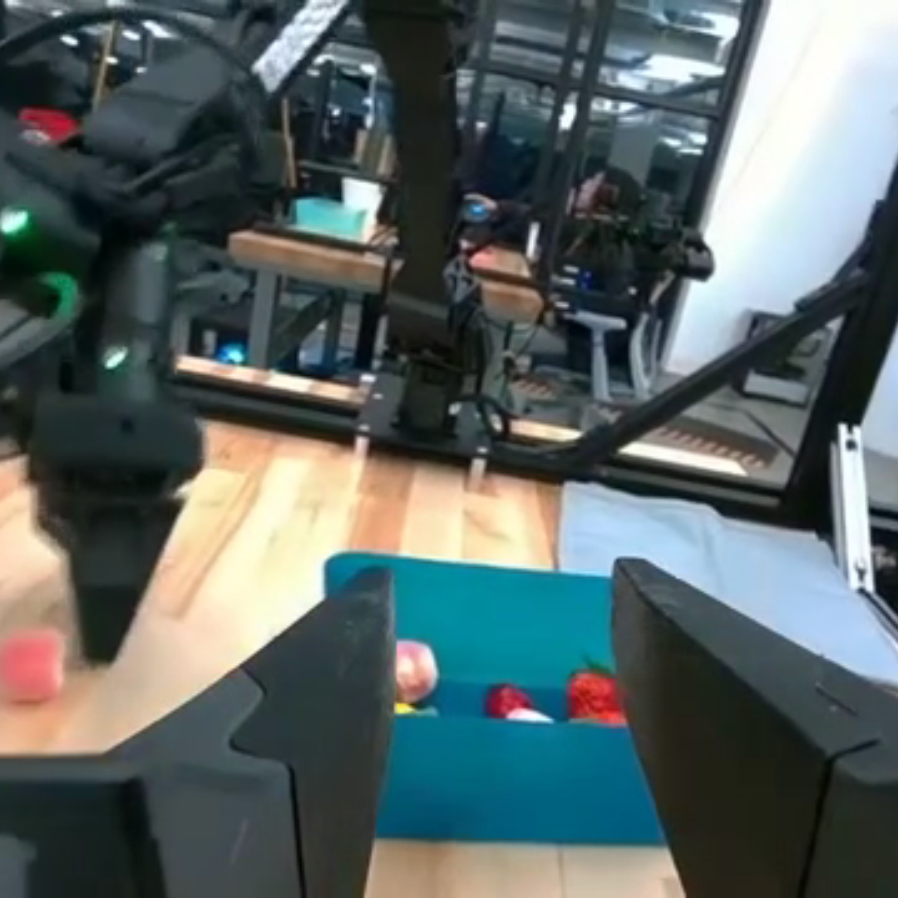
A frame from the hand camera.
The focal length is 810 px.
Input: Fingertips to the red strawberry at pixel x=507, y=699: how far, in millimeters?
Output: 300
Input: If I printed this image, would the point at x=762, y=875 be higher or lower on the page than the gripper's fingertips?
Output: lower
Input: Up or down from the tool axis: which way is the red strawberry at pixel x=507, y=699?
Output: down
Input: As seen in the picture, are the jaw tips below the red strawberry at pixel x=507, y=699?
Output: no
